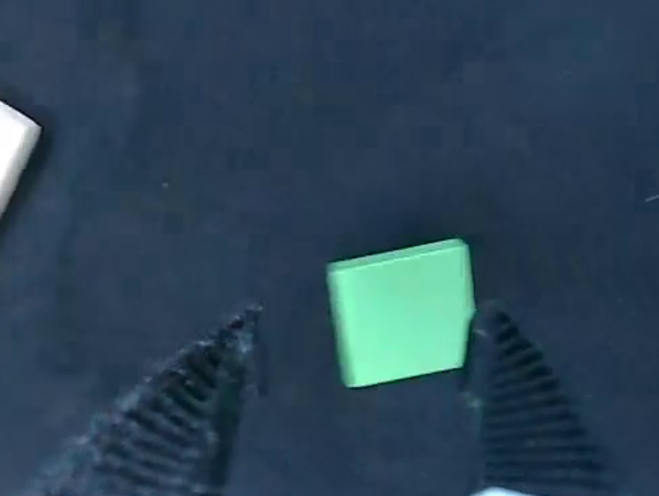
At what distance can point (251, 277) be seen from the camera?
166 millimetres

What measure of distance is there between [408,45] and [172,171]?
68 millimetres

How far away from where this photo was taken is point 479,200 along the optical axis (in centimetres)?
16.9

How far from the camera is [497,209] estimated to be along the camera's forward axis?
170 millimetres

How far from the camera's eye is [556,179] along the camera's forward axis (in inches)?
6.69

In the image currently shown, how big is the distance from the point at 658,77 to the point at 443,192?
0.06m

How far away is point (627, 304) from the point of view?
18.2cm

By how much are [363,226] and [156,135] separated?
59 mm

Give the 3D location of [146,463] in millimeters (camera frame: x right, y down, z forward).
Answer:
(-26, 31, 87)

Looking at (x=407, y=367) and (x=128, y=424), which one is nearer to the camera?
(x=128, y=424)

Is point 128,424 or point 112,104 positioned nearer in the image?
point 128,424

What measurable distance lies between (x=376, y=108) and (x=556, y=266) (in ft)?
0.23

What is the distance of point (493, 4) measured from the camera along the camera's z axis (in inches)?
6.14

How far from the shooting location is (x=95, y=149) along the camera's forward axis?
15.3cm

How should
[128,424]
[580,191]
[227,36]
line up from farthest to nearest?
[580,191] → [227,36] → [128,424]

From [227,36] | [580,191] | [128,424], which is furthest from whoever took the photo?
[580,191]

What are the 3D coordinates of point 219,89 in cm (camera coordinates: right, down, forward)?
(-2.8, -4.0, 15.3)

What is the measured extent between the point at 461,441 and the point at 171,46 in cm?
13.9

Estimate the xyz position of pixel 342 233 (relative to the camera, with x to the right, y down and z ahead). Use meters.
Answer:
(0.004, -0.004, 0.166)

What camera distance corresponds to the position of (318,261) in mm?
168

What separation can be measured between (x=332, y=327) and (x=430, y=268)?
0.03m

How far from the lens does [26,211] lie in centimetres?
15.4

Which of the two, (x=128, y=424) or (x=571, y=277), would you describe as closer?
(x=128, y=424)
